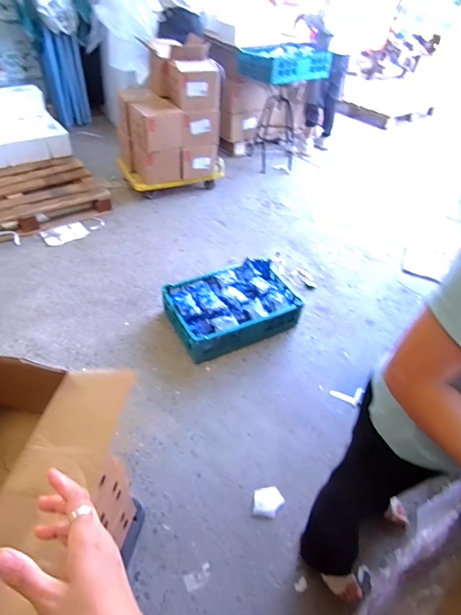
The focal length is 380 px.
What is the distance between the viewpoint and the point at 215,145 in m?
2.480

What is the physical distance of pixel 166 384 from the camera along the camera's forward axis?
1630mm

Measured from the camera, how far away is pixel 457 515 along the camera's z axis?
875 mm

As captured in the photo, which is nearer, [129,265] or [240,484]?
[240,484]

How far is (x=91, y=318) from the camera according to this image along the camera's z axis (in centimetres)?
185.7

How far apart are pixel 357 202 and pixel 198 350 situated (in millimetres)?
1787

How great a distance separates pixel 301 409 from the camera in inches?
61.13

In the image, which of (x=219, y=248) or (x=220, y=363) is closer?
(x=220, y=363)

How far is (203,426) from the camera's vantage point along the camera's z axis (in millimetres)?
1504

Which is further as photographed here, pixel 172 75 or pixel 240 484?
pixel 172 75

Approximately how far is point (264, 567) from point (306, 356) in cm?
84.7

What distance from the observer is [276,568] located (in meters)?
1.190

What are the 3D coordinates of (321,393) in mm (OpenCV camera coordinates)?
(379, 359, 1596)

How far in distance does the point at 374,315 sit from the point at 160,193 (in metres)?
1.589

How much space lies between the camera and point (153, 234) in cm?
238.4

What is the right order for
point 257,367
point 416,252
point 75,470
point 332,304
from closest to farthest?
1. point 75,470
2. point 257,367
3. point 332,304
4. point 416,252

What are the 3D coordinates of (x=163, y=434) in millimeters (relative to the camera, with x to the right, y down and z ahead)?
(-257, 487, 1460)

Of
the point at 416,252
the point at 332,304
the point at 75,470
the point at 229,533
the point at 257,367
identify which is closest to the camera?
the point at 75,470

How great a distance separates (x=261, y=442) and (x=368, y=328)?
2.670 feet

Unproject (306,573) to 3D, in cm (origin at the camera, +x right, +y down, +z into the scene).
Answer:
(23.1, 81.6, 117.1)

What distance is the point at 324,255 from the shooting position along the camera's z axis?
234.0cm

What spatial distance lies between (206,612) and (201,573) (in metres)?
0.095

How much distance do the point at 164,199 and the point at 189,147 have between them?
377 millimetres
